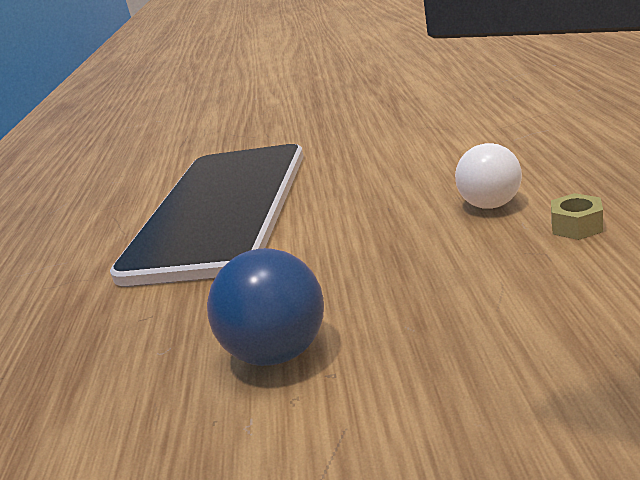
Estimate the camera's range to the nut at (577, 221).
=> about 269mm
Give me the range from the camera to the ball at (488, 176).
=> about 294mm
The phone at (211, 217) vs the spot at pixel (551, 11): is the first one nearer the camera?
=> no
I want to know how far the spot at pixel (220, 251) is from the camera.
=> about 306mm
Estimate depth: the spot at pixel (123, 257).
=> about 320mm
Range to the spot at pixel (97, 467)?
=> about 210mm
